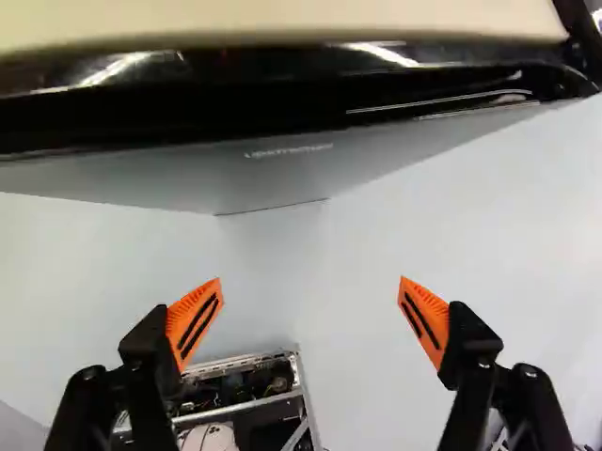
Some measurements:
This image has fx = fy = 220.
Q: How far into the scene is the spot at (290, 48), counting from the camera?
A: It's about 0.116 m away.
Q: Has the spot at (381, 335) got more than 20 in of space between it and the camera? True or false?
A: true
